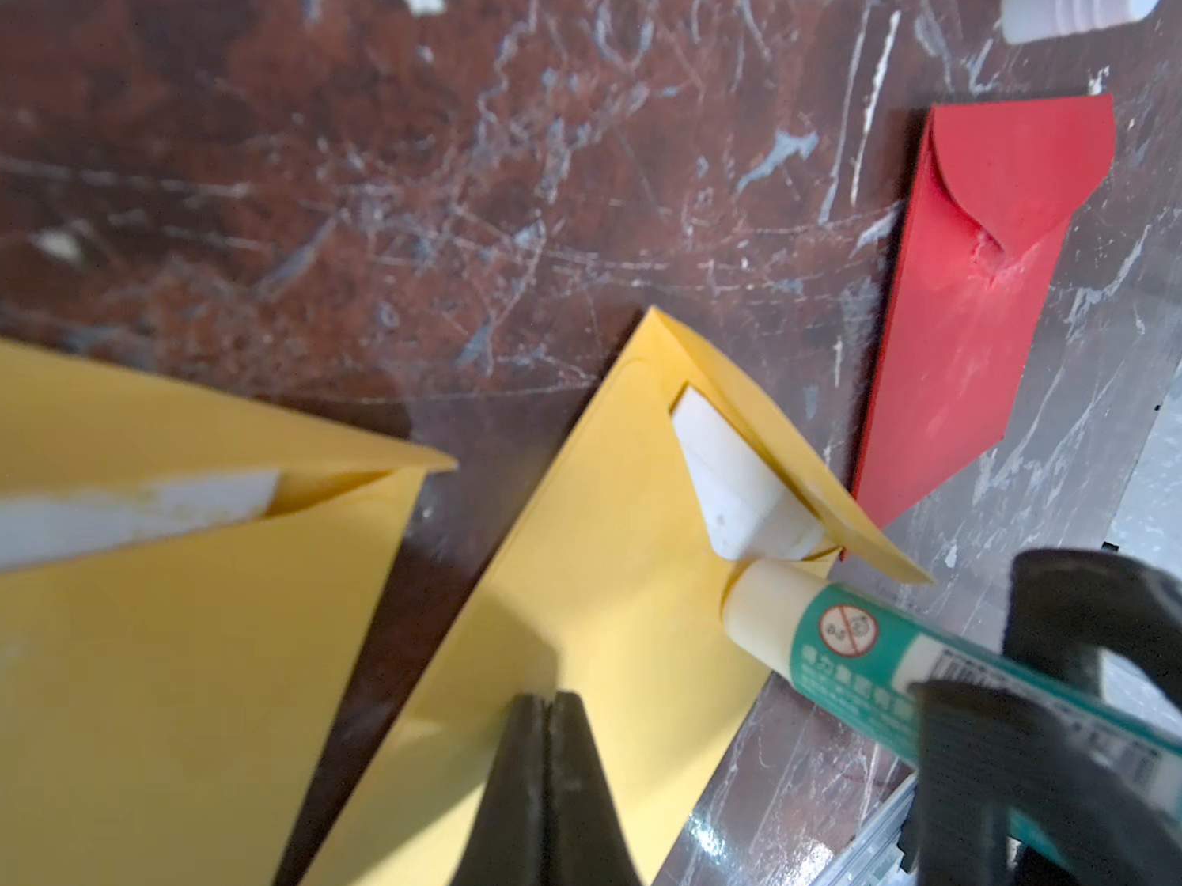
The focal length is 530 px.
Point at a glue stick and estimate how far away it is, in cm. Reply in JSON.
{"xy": [847, 648], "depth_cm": 9.8}
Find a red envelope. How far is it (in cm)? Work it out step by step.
Position in the image: (1017, 163)
Opposite edges: (949, 478), (1027, 101)
Span in pixels = √((1027 − 949)² + (478 − 101)²) = 385 px
Real span ≈ 10.7 cm
Distance from the camera = focal length × real span / span in pixels = 530 × 10.7 / 385 = 14.7 cm
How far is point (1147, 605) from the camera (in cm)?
7.2
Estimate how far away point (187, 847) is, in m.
0.063
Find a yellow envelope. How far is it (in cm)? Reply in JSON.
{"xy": [589, 611], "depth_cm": 9.7}
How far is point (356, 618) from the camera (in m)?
0.068
